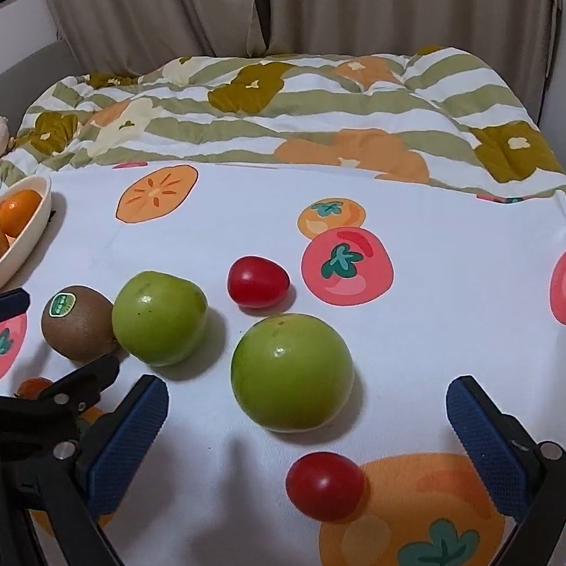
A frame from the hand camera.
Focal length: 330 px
### With 12 o'clock as straight ahead, which is closer to the direction of the kiwi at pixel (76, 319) for a viewer at the camera looking where it looks: 9 o'clock or 3 o'clock?
9 o'clock

### If a laser pointer's dot moved from the large smooth green round fruit at pixel (292, 367) to the kiwi on a screen displaying this picture, would it travel right or left?
Left

